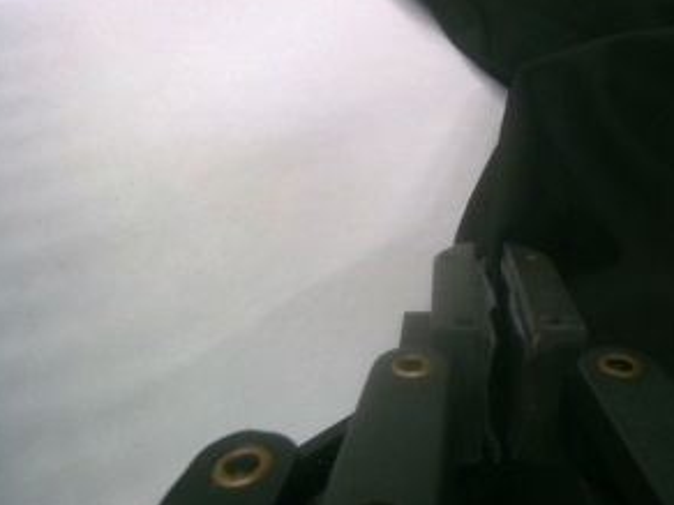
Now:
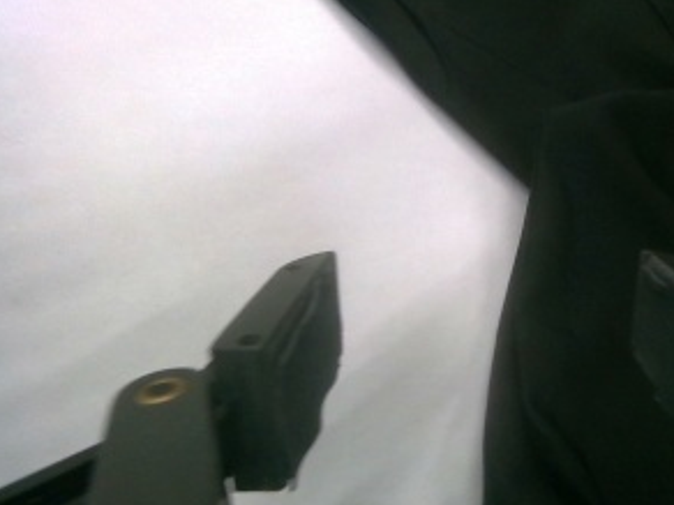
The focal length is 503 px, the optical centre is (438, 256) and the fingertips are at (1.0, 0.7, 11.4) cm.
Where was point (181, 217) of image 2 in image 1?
[219, 181]
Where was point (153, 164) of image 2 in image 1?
[190, 129]
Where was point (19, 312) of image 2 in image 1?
[66, 275]
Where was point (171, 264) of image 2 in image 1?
[212, 227]
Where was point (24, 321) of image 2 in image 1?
[71, 283]
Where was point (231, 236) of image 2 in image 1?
[270, 199]
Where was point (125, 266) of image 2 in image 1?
[167, 230]
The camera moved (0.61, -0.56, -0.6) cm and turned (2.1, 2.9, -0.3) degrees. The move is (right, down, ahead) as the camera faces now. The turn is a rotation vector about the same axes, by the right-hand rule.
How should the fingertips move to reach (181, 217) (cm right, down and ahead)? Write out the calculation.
Match in image 1: (219, 181)
Lens distortion: small
With the camera's turn undone = (219, 181) rotated by (-2.1, -2.9, 0.3) degrees = (190, 197)
Disparity in y = 197 - 217 = -20 px
Pixels from centre = 197 - 256 = -59 px
Depth = (focal length * move down - pixels from centre * move ahead) / disparity = (503 * (-0.56) - (-59) * (-0.6)) / (-20) = (-281.68 - 35.4) / (-20) = -317.08 / (-20) = 15.9 cm
Right of the camera = (x - centre x) * depth / focal length = (181 - 438) * 15.9 / 503 = -8.1 cm
Down from the camera = (y - centre y) * depth / focal length = (217 - 256) * 15.9 / 503 = -1.2 cm
Offset = (right, down, depth) - fingertips = (-8.1, -1.2, 15.9) - (1.0, 0.7, 11.4) = (-9.1, -1.9, 4.5) cm
Between the fingers? no
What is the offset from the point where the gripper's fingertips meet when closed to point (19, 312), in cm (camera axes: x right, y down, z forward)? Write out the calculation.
Match in image 1: (66, 275)
Lens distortion: small
With the camera's turn undone = (66, 275) rotated by (-2.1, -2.9, 0.3) degrees = (24, 293)
Disparity in y = 293 - 312 = -19 px
Pixels from centre = 293 - 256 = 37 px
Depth = (focal length * move down - pixels from centre * move ahead) / disparity = (503 * (-0.56) - 37 * (-0.6)) / (-19) = (-281.68 - (-22.2)) / (-19) = -259.48 / (-19) = 13.7 cm
Right of the camera: about -11.6 cm
Down from the camera: about 1.5 cm
Offset = (right, down, depth) - fingertips = (-11.6, 1.5, 13.7) - (1.0, 0.7, 11.4) = (-12.6, 0.8, 2.3) cm
Between the fingers? no
